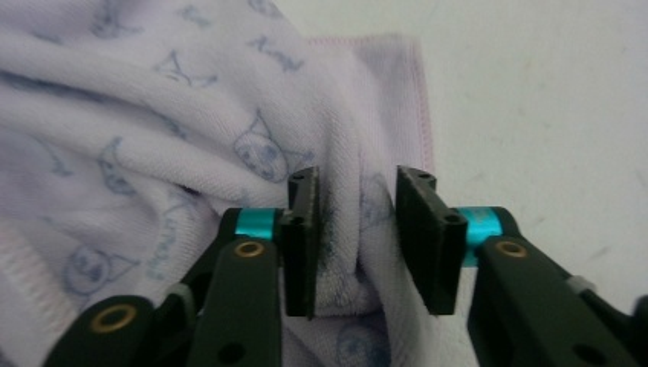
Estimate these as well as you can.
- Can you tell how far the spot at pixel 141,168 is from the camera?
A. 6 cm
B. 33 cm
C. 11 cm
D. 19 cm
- C
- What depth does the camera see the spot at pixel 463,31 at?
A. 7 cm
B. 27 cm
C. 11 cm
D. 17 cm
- D
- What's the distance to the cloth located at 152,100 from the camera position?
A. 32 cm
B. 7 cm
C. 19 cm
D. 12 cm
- D
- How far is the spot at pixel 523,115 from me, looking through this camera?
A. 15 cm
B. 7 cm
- A
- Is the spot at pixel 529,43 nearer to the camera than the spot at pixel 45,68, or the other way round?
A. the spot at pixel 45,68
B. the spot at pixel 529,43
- A
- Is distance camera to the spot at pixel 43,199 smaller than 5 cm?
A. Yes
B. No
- B
